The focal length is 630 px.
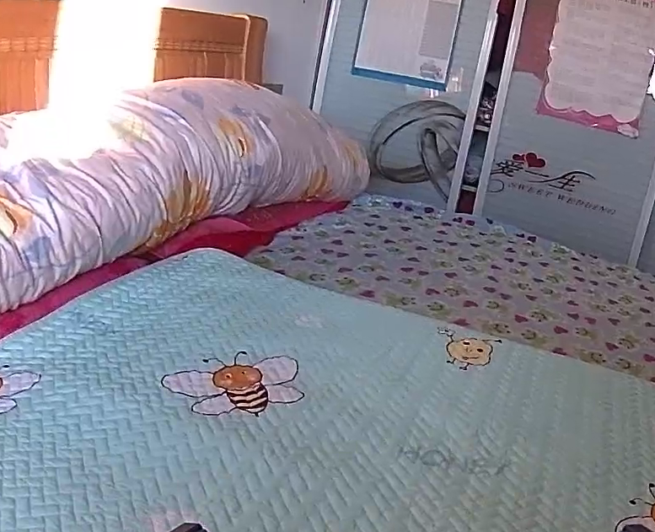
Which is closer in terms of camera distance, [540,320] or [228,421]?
[228,421]

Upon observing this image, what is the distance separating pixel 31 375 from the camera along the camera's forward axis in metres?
0.72

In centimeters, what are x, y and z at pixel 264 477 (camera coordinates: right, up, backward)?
(-6.7, -21.2, -61.0)

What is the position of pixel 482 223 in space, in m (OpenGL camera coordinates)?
(0.434, 0.128, -1.740)

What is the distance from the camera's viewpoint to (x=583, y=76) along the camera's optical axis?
224.6 centimetres

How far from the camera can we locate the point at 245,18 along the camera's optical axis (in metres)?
1.80

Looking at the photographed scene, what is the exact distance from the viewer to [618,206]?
2.31 m

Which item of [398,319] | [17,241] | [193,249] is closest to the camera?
[17,241]

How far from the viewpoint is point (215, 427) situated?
0.68 meters

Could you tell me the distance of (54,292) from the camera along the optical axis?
34.38 inches

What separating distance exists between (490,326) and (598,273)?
1.918ft

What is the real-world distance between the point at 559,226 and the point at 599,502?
1.97 m

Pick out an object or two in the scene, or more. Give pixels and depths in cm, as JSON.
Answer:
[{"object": "dark pink blanket", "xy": [244, 235], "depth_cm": 128.4}]

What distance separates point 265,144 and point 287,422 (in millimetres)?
692

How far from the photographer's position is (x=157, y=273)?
103.2 cm

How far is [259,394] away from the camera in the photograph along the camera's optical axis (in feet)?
2.48

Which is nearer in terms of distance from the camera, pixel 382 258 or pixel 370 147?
pixel 382 258

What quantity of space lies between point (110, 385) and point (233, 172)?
1.815ft
